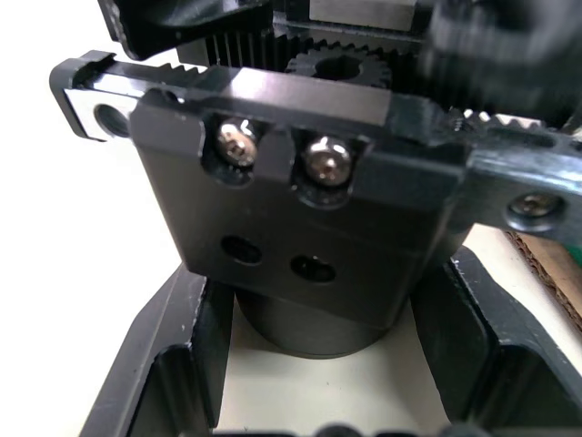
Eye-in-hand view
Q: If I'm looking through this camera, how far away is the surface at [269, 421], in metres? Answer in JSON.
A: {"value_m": 0.078}
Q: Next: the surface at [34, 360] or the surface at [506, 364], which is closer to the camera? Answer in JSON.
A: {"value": "surface at [506, 364]"}
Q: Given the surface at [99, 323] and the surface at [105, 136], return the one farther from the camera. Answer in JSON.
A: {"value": "surface at [99, 323]"}
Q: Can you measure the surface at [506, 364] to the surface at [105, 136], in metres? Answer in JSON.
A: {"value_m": 0.077}
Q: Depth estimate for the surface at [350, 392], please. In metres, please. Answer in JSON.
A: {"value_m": 0.081}
